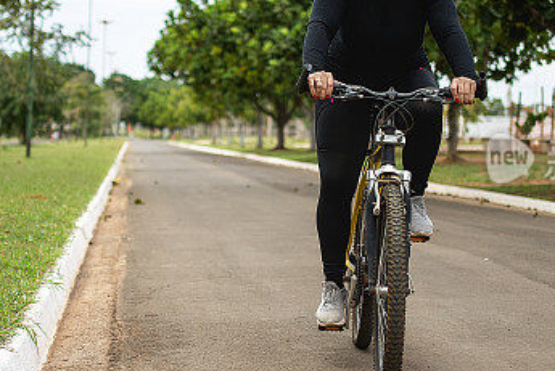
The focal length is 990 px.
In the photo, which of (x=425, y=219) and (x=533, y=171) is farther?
(x=533, y=171)

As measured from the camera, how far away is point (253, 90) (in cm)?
4395

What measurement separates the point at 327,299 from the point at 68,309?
207cm

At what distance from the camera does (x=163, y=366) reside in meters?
4.76

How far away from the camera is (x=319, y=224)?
510cm

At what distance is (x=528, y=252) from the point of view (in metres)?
9.35

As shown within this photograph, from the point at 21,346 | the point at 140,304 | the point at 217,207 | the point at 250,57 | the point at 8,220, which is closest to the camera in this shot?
the point at 21,346

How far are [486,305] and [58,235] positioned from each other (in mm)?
4017

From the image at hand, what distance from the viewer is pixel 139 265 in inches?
329

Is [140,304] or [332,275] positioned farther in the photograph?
[140,304]

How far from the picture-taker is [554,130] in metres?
31.5

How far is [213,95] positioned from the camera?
50.4 m

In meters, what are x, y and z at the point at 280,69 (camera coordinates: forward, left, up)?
(32.70, -0.09, 3.83)

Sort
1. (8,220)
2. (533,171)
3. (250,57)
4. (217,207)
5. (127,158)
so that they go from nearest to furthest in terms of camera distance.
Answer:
(8,220) → (217,207) → (533,171) → (250,57) → (127,158)

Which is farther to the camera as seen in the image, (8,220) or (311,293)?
(8,220)

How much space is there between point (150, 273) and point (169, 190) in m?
11.2

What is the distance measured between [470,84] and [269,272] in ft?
12.7

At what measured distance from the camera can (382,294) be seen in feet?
13.5

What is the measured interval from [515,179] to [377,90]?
17.3 metres

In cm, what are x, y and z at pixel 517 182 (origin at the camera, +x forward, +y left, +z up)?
(2053, -484, 7)

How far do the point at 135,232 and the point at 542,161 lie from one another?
62.3ft

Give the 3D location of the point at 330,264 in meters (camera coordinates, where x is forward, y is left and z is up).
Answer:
(5.07, -0.27, -0.40)

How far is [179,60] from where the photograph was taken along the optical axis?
4520 cm
